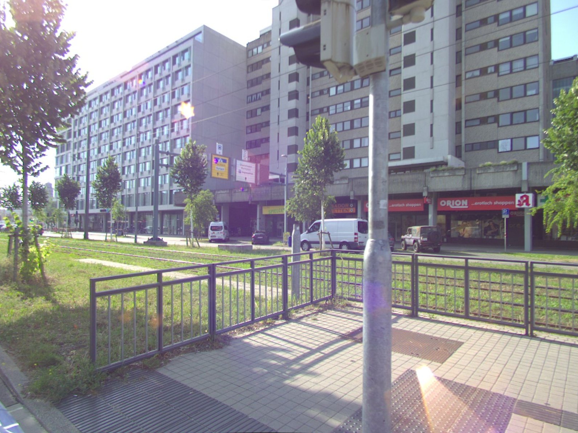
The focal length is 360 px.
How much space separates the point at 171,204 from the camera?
6008 centimetres

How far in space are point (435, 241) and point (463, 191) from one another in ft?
21.1

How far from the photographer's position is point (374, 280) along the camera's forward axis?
34.4 ft

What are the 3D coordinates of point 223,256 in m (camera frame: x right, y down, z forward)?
(-3.33, 1.96, 18.15)

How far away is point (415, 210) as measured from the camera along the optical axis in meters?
34.6

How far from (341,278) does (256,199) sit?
1398 inches

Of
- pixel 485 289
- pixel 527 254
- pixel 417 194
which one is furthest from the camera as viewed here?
pixel 417 194

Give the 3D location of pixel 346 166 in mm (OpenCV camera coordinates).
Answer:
(2883, -2471, 18559)

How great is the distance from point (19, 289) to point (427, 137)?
1704 inches

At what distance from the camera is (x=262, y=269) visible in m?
12.6

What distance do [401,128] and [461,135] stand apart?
46.4 m

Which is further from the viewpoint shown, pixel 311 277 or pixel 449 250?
pixel 449 250

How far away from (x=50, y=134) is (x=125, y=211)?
217ft

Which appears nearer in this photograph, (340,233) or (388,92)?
(388,92)

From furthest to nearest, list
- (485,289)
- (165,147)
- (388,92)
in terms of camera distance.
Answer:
(165,147)
(485,289)
(388,92)

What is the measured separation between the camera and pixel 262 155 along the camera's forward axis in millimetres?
62826

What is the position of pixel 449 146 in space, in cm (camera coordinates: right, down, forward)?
(1818, -776, 4210)

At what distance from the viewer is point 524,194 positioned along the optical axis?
112 ft

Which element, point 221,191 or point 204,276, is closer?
point 204,276

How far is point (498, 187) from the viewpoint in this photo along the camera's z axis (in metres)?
29.2

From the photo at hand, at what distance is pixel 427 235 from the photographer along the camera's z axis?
27439 mm

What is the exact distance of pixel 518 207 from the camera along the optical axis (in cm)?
2804

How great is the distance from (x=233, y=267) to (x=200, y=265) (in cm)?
156
